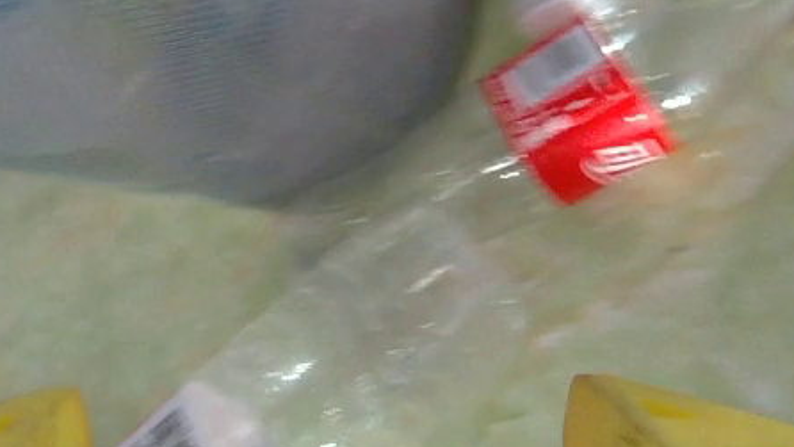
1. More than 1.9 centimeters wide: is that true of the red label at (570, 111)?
Yes
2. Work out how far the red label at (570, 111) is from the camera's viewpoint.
Approximately 0.233 meters
